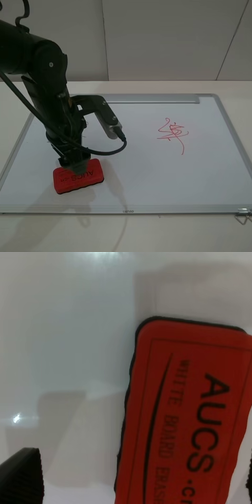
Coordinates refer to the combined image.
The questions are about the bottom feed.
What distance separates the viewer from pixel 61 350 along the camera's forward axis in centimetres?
14.5

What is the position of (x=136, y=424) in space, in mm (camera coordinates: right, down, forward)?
(5, 21, 145)

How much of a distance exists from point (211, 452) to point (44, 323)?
96 millimetres

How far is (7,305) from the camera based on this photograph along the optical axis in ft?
0.44

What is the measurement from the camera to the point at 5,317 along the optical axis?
0.14 meters

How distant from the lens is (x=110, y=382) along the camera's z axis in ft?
0.49

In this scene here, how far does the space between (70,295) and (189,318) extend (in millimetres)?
53

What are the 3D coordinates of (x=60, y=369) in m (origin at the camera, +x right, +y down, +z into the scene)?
(-0.030, -0.004, 0.146)

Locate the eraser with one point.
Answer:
(190, 415)

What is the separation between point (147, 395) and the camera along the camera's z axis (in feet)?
0.46

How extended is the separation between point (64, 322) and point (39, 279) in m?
0.02

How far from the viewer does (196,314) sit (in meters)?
0.14

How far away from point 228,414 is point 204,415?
1.0 cm

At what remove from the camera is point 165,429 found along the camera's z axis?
144 millimetres

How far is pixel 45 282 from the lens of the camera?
136mm
